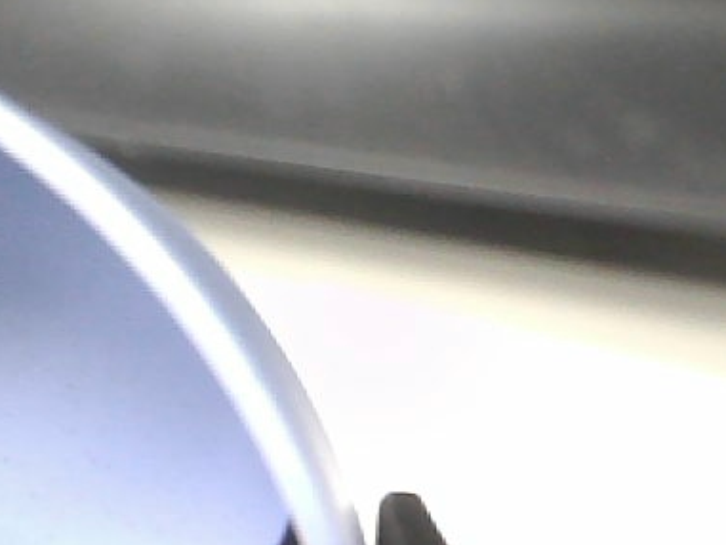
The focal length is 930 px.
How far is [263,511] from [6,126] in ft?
0.203

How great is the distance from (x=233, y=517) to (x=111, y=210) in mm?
51

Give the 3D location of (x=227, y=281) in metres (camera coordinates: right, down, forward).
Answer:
(-0.017, 0.001, 0.118)

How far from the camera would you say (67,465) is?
14.0 cm

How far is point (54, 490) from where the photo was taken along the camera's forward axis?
0.141 m

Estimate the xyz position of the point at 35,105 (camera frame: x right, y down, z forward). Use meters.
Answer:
(-0.129, -0.066, 0.373)

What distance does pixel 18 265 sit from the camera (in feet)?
0.430

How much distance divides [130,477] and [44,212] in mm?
41

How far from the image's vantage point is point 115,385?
13.4cm

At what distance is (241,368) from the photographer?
0.104m

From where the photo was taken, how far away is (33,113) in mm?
373

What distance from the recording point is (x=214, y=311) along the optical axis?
107mm

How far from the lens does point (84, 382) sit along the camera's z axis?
5.34 inches

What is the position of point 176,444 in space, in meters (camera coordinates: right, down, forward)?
(-0.027, 0.025, 0.134)

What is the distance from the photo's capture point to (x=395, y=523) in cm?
10.3
